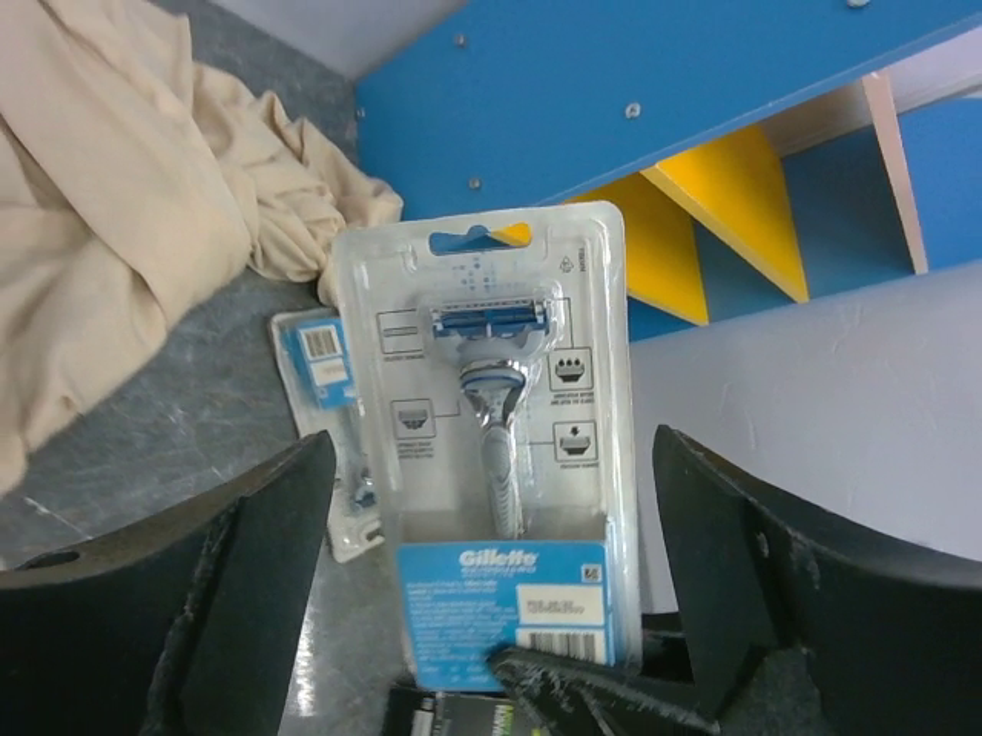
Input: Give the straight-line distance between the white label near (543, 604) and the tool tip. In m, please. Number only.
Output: 0.106
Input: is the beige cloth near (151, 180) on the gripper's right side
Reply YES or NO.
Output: NO
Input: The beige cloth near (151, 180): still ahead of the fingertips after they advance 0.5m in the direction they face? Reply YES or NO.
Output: NO
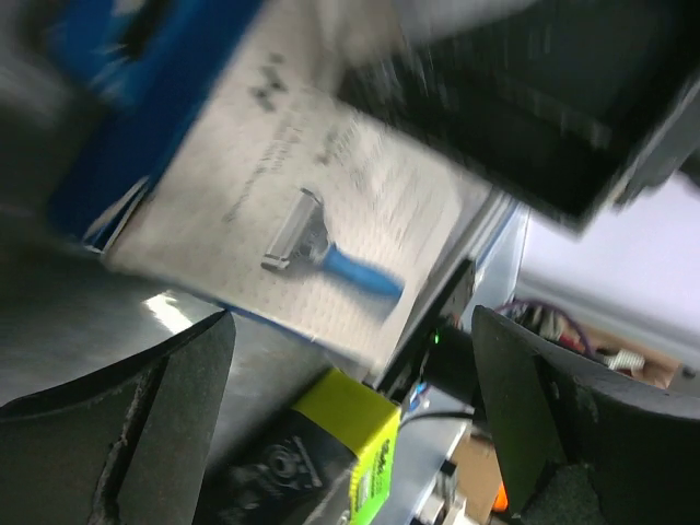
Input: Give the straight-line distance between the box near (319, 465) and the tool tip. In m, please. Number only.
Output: 0.106
